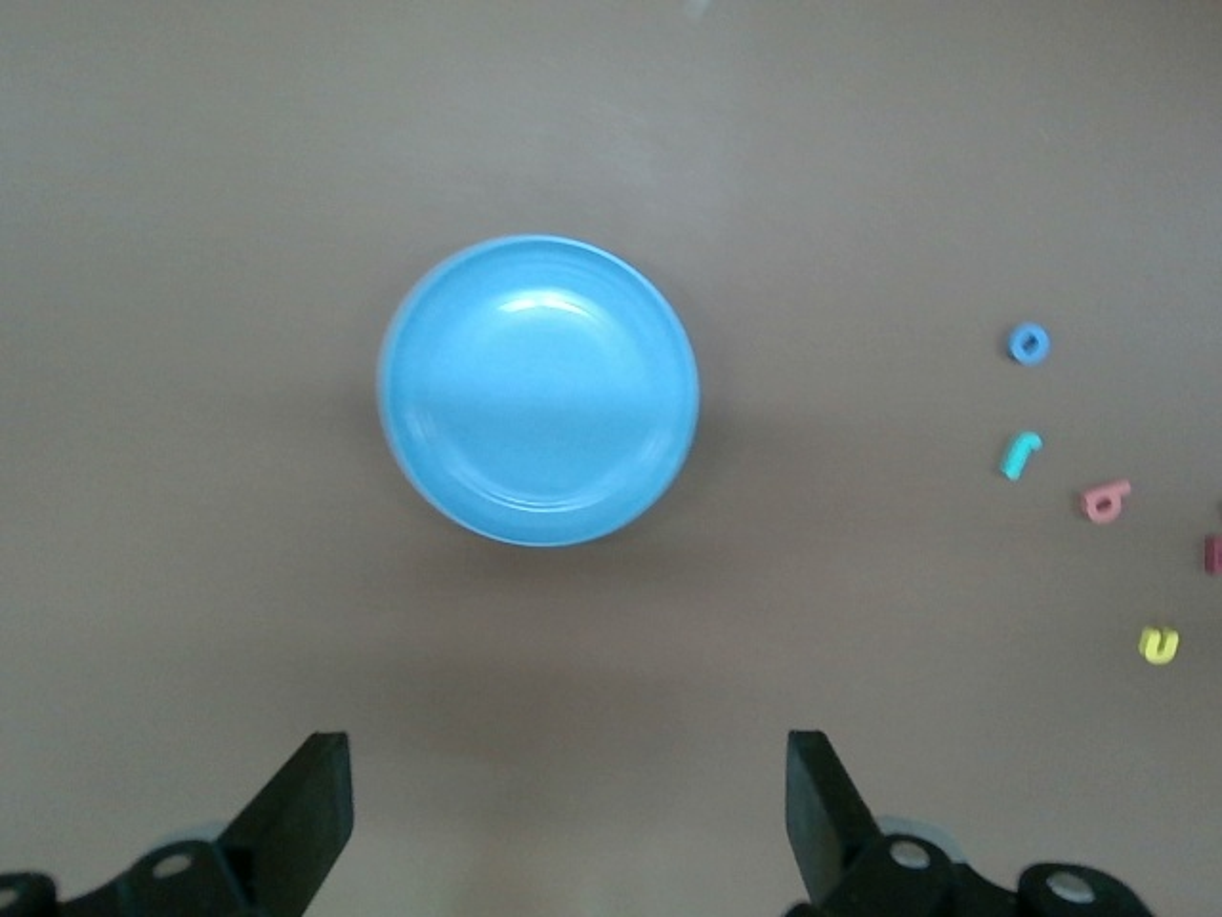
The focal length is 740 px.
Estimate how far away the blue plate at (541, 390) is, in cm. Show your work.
True span ≈ 19.9 cm
Edges: (379, 391), (697, 391)
Span in pixels = 697 - 379 = 318 px
Depth = focal length * true span / span in pixels = 740 * 19.9 / 318 = 46.3 cm
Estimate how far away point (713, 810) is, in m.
0.576
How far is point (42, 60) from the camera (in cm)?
42.9
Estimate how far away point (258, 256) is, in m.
0.460
